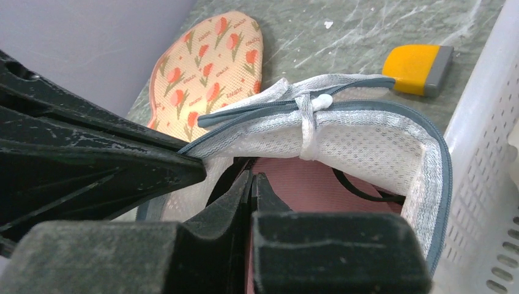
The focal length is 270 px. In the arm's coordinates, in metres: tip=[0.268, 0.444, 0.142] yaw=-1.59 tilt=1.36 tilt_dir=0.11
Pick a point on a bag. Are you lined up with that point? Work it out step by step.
Bag: pixel (310, 119)
Where the gripper would land if lowered straight down: (302, 205)
Gap right in the picture ≈ 0.040 m
Gap up in the picture ≈ 0.023 m
Picture right, in the arm's axes = (cos(yaw), sin(yaw)) = (cos(-1.59), sin(-1.59)) = (-0.019, -1.000)
Picture up, in the arm's axes = (-sin(yaw), cos(yaw)) = (1.000, -0.019)
Move = gap right * picture right + gap up * picture up = 0.040 * (-0.019, -1.000) + 0.023 * (1.000, -0.019) = (0.022, -0.040) m
Goal = tip + move = (0.268, 0.444) + (0.022, -0.040) = (0.290, 0.404) m
Length of the move = sqrt(0.022^2 + (-0.040)^2) = 0.046 m
Lined up (within 0.02 m)? 0.046 >= 0.02, so no
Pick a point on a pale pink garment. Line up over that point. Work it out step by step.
Pale pink garment: pixel (323, 200)
Where the gripper would land if lowered straight down: (302, 205)
Gap right in the picture ≈ 0.016 m
Gap up in the picture ≈ 0.002 m
Picture right, in the arm's axes = (cos(yaw), sin(yaw)) = (cos(-1.59), sin(-1.59)) = (-0.019, -1.000)
Picture up, in the arm's axes = (-sin(yaw), cos(yaw)) = (1.000, -0.019)
Move = gap right * picture right + gap up * picture up = 0.016 * (-0.019, -1.000) + 0.002 * (1.000, -0.019) = (0.002, -0.016) m
Goal = tip + move = (0.268, 0.444) + (0.002, -0.016) = (0.270, 0.428) m
Length of the move = sqrt(0.002^2 + (-0.016)^2) = 0.016 m
Lined up before the move (within 0.02 m)? 0.016 < 0.02, so yes
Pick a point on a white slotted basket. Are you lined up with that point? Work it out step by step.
White slotted basket: pixel (478, 266)
Where the gripper would land if lowered straight down: (302, 205)
Gap right in the picture ≈ 0.104 m
Gap up in the picture ≈ -0.042 m
Picture right, in the arm's axes = (cos(yaw), sin(yaw)) = (cos(-1.59), sin(-1.59)) = (-0.019, -1.000)
Picture up, in the arm's axes = (-sin(yaw), cos(yaw)) = (1.000, -0.019)
Move = gap right * picture right + gap up * picture up = 0.104 * (-0.019, -1.000) + (-0.042) * (1.000, -0.019) = (-0.044, -0.103) m
Goal = tip + move = (0.268, 0.444) + (-0.044, -0.103) = (0.224, 0.341) m
Length of the move = sqrt((-0.044)^2 + (-0.103)^2) = 0.112 m
Lined up (within 0.02 m)? 0.112 >= 0.02, so no
